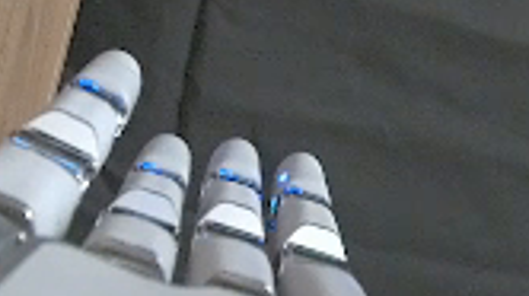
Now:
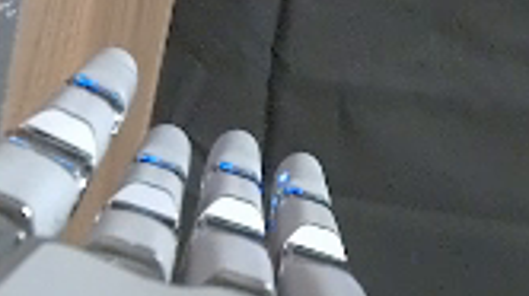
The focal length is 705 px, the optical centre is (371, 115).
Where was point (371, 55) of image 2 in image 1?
[287, 83]
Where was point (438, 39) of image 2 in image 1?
[355, 71]
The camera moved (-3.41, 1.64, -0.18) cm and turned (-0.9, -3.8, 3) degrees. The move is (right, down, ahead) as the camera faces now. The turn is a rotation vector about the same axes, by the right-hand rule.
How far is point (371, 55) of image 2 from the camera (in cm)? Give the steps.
In image 1: (287, 83)
Lens distortion: small
Corrected for the turn = (287, 83) rotated by (0.9, 3.8, -3) degrees = (332, 75)
Shift in x = 332 - 371 = -39 px
Pixels from centre = 332 - 371 = -39 px
Depth = (focal length × move right - pixels from centre × move ahead) / shift = (705 × (-3.41) - (-39) × (-0.18)) / (-39) = (-2404.05 - 7.02) / (-39) = -2411.07 / (-39) = 61.8 cm
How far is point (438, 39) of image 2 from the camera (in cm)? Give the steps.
In image 1: (355, 71)
Lens distortion: small, but non-square pixels can throw off triangulation
Depth ≈ 63.3 cm
